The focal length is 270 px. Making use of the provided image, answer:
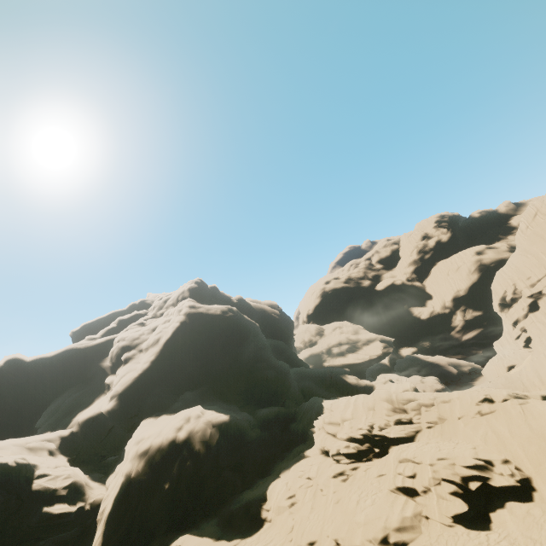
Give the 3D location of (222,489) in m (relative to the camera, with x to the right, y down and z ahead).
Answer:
(-3.89, 16.59, 20.94)

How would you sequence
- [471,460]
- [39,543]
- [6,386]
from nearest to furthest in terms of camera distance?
1. [471,460]
2. [39,543]
3. [6,386]

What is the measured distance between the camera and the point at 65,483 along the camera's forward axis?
65.3 feet

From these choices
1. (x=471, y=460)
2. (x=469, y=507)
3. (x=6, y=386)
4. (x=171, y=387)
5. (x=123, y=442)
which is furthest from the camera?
(x=6, y=386)

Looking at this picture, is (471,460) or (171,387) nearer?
(471,460)

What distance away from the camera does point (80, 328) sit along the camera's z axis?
59.9 metres

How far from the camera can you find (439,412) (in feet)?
64.4

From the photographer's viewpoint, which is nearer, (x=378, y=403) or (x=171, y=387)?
(x=378, y=403)

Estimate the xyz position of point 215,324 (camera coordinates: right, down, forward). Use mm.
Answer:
(-8833, 7917, 41875)

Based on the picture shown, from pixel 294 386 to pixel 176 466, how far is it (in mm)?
21923

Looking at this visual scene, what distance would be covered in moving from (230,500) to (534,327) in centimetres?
6915

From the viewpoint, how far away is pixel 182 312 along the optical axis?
140 ft

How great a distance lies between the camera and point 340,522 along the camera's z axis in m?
14.3

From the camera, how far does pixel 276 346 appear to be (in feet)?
181

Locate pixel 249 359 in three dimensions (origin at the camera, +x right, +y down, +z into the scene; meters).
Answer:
(-3.61, 13.33, 42.03)

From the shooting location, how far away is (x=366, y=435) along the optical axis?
65.4 ft

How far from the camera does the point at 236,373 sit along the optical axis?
3859cm

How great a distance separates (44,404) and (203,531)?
3504cm

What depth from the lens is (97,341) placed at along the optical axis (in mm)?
43312

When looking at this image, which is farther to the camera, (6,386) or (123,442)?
(6,386)

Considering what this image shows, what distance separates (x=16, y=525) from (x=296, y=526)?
1774 cm

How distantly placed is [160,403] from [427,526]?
2624 centimetres

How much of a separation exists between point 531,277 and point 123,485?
76.8 metres
